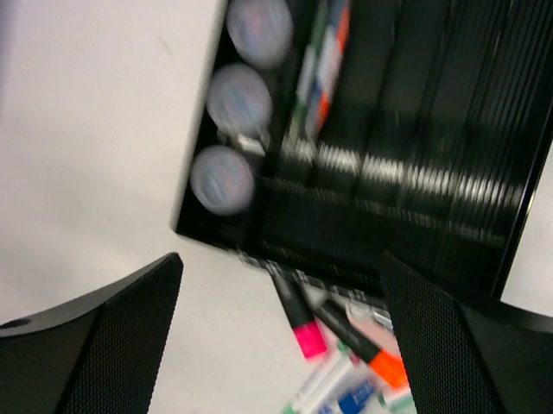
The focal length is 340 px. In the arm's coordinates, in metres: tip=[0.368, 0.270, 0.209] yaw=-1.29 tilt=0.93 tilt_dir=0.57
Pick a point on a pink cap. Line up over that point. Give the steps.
Pink cap: pixel (308, 334)
Where the gripper would land: (353, 230)
Offset right in the image ≈ -0.045 m
Offset up in the image ≈ -0.105 m
Image right, in the arm's axes = (cos(yaw), sin(yaw)) = (cos(-1.29), sin(-1.29)) = (0.277, -0.961)
Image up, in the arm's axes = (-sin(yaw), cos(yaw)) = (0.961, 0.277)
Move = offset right × image right + offset up × image up = -0.045 × (0.277, -0.961) + (-0.105) × (0.961, 0.277) = (-0.113, 0.014) m
Target = tip + move = (0.368, 0.270) + (-0.113, 0.014) = (0.255, 0.284) m
Distance to move = √((-0.113)² + 0.014²) = 0.114 m
Lined up before the move (within 0.02 m)? 0.114 ≥ 0.02, so no
